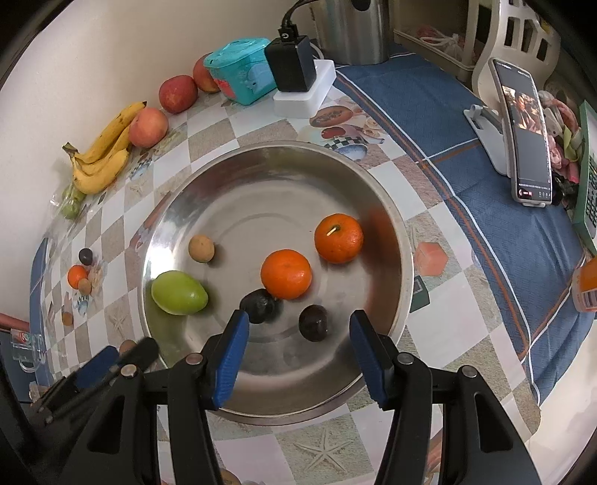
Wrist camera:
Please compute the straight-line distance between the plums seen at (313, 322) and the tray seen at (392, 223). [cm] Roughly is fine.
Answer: 9 centimeters
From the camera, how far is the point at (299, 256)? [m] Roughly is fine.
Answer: 0.16 meters
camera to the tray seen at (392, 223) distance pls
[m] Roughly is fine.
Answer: 0.15 meters
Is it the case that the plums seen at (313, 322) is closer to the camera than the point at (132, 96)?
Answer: yes
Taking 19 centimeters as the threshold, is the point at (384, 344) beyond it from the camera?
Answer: no
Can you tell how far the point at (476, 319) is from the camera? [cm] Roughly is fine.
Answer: 14 centimeters
